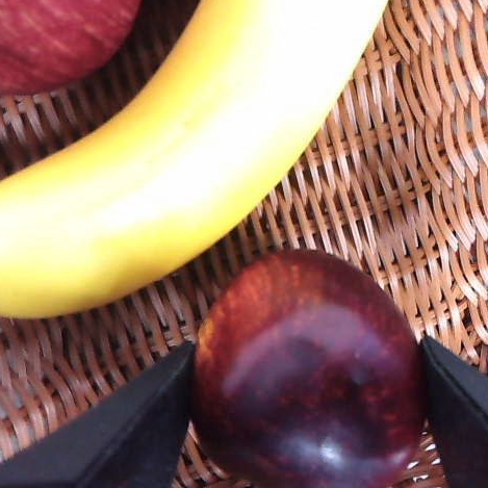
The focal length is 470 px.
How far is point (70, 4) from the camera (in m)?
0.098
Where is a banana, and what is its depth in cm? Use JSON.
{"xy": [110, 212], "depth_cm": 10.6}
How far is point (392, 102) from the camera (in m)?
0.161
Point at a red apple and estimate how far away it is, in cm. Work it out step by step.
Location: (307, 384)
Edge pixels: (194, 369), (421, 369)
Size in pixels = 421 − 194 = 227 px
Actual size ≈ 5.1 cm
Depth = focal length × actual size ÷ size in pixels = 470 × 5.1 ÷ 227 = 10.6 cm
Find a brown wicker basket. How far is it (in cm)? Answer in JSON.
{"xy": [466, 173], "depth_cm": 14.8}
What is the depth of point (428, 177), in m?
0.162
